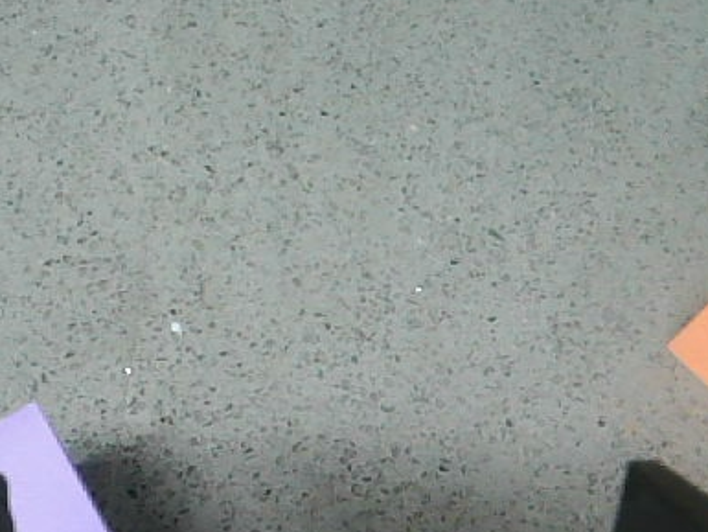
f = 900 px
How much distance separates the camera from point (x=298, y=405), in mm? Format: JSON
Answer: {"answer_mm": 289}
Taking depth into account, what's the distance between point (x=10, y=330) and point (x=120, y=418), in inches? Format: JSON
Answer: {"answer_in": 1.9}
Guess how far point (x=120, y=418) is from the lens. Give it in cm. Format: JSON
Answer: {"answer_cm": 28.0}
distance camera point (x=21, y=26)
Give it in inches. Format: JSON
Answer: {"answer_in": 13.5}
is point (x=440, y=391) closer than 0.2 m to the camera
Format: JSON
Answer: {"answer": false}
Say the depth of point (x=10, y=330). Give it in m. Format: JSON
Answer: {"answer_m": 0.288}
